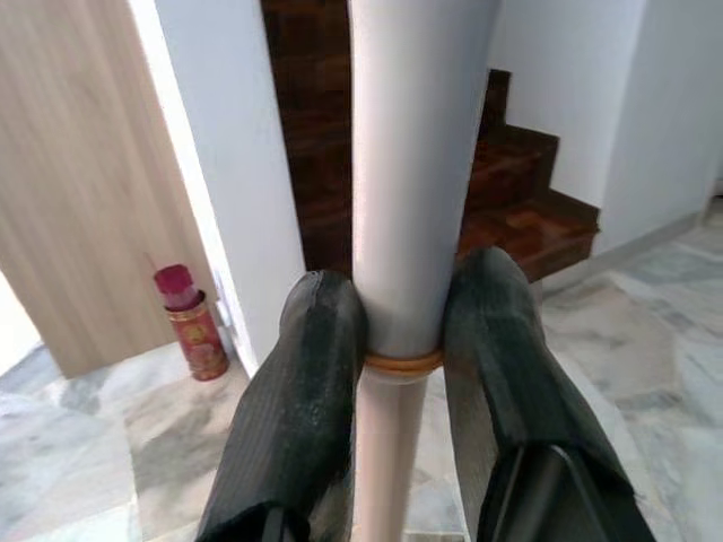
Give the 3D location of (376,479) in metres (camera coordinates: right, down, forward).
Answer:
(0.003, 0.058, 0.127)

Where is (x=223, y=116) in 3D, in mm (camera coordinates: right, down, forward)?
(-232, -249, 754)

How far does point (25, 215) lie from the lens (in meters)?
1.05

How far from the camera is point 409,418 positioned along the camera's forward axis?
11.3cm

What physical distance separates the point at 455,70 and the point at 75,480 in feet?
4.10

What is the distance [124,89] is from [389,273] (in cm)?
114.5

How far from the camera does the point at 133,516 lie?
36.59 inches

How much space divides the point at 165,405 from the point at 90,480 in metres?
0.22

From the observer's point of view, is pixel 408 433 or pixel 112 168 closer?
pixel 408 433

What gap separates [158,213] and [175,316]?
27.3cm

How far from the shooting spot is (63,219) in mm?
1089

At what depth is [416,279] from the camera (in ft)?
0.28

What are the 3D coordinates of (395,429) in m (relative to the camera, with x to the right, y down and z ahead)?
(0.008, 0.040, 0.114)

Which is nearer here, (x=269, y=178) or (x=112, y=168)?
(x=269, y=178)

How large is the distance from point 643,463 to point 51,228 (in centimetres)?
139.5

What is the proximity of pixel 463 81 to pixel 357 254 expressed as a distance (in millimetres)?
37

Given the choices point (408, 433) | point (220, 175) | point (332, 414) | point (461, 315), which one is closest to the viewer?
point (332, 414)

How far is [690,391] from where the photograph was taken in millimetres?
1063

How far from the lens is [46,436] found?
112.4 centimetres

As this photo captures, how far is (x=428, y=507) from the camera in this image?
89.3 centimetres

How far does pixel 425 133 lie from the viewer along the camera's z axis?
2.79 inches

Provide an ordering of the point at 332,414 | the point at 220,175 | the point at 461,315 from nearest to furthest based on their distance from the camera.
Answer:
the point at 332,414 → the point at 461,315 → the point at 220,175
